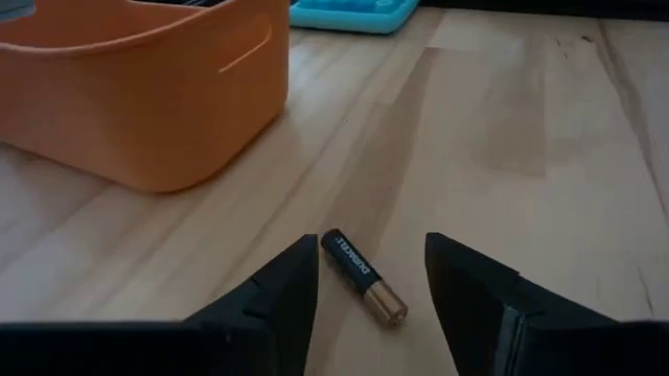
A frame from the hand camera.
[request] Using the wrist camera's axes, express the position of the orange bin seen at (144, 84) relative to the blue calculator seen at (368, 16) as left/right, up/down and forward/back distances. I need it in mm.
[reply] Left by 98mm, down by 119mm and back by 181mm.
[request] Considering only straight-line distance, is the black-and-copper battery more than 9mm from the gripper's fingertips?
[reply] Yes.
